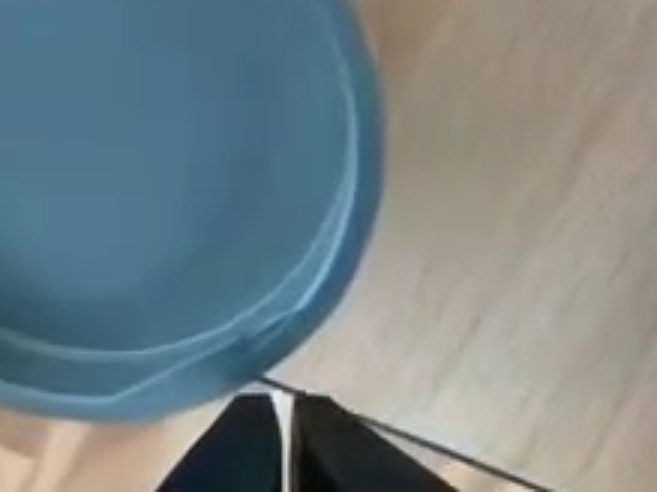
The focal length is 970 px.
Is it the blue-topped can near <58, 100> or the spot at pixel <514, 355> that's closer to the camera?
Looks like the blue-topped can near <58, 100>.
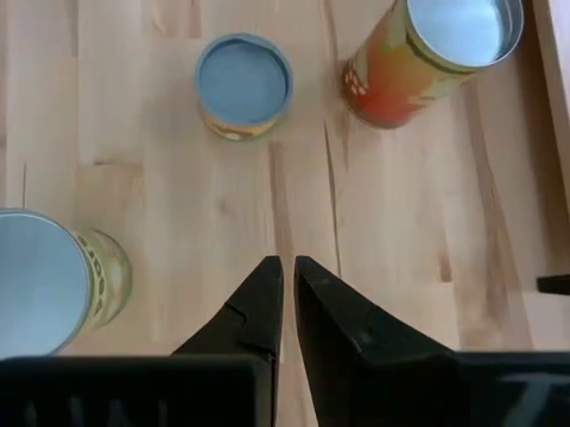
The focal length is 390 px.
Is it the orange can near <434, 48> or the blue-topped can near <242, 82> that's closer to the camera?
Looks like the orange can.
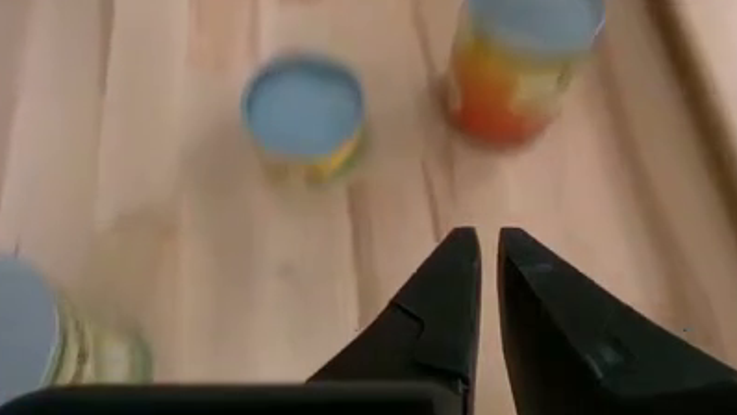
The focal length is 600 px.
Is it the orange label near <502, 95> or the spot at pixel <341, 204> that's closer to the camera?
Looks like the orange label near <502, 95>.
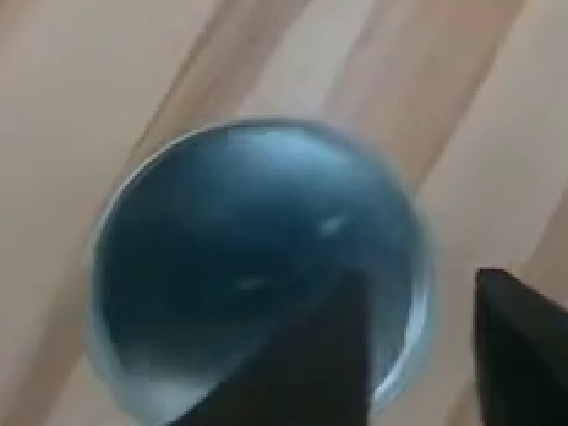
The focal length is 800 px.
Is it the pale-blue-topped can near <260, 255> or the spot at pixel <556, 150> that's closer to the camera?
Looks like the pale-blue-topped can near <260, 255>.
